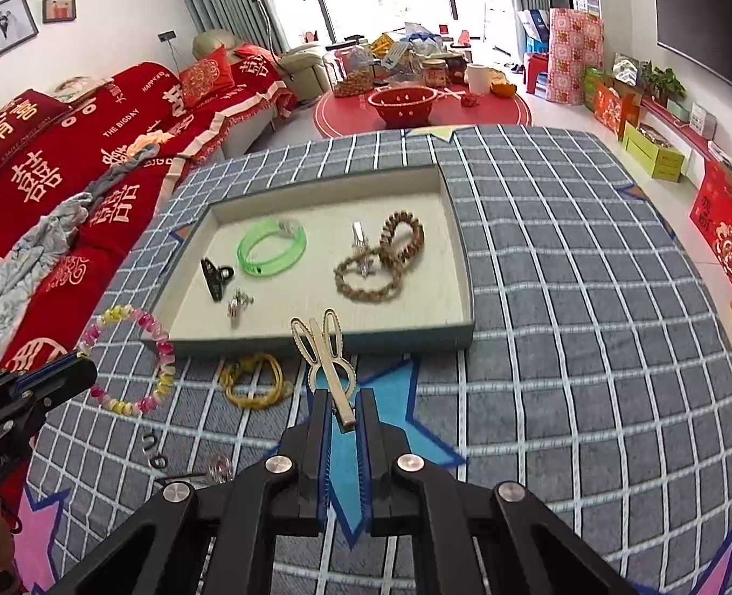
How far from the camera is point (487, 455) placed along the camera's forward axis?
182mm

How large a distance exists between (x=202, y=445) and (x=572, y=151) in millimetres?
571

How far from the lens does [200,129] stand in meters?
1.268

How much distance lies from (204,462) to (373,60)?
1394 millimetres

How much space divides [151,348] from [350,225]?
0.772 feet

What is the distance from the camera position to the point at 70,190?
0.999m

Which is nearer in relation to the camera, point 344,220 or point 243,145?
point 344,220

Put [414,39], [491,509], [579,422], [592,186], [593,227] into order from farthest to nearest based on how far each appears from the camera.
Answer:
[414,39], [592,186], [593,227], [579,422], [491,509]

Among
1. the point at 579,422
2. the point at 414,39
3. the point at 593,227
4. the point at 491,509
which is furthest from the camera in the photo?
the point at 414,39

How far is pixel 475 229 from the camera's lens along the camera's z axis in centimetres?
31.1

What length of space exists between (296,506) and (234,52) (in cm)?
295.4

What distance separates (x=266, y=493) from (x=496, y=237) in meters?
0.296

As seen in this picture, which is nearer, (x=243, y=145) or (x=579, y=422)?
(x=579, y=422)

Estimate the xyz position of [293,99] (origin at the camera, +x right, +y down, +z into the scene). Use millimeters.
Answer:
(-511, -1495, 2131)

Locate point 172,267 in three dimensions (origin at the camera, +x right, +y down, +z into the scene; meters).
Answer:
(-0.209, -0.036, 0.316)

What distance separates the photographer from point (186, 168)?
1.108m

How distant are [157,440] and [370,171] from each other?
344 mm

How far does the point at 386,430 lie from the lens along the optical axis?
95mm

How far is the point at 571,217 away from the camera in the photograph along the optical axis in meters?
0.299

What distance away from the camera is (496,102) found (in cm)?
82.3

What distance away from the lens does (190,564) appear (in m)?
0.047

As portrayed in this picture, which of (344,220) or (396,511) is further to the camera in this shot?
(344,220)

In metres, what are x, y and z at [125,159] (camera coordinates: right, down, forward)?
(-1.079, -0.658, 1.126)
